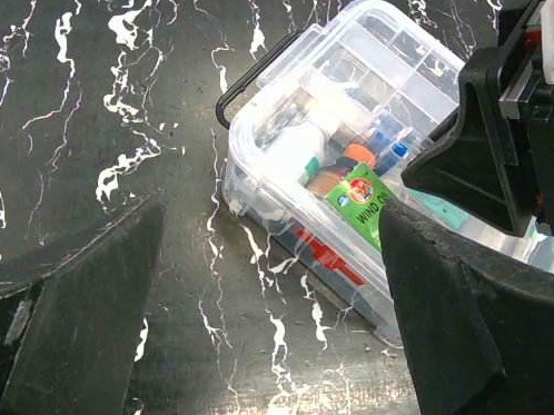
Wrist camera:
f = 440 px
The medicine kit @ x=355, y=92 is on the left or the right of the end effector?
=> For the medicine kit @ x=355, y=92, it's right.
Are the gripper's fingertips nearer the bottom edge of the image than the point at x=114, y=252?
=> No.
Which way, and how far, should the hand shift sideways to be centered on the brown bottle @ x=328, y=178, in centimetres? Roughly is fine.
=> Just about 4 centimetres right.
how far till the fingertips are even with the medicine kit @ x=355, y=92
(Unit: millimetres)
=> About 153 millimetres, forward only.
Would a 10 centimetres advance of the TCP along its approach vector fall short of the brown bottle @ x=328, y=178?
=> no
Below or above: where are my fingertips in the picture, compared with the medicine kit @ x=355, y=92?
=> The fingertips appear below the medicine kit @ x=355, y=92 in the picture.
